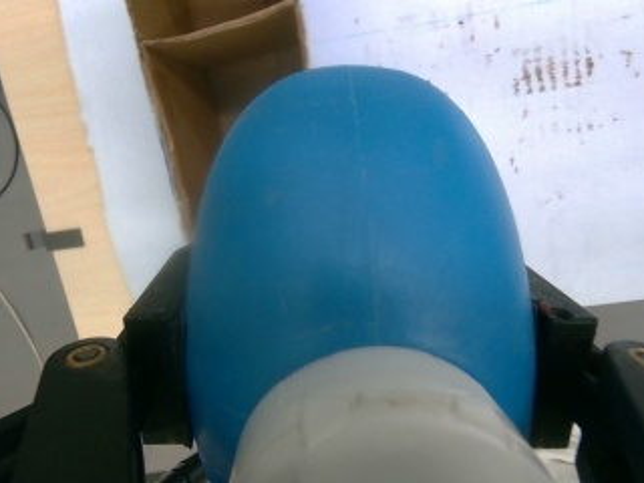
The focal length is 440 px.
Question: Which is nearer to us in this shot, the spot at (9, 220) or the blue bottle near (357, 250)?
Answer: blue bottle near (357, 250)

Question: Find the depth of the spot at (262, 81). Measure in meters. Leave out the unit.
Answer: 0.412

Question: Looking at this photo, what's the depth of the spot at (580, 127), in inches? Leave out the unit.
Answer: 16.8

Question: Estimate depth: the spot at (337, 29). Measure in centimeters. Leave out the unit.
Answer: 40.3

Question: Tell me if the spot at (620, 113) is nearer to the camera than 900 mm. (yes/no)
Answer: yes

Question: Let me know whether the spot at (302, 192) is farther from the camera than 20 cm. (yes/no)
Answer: no

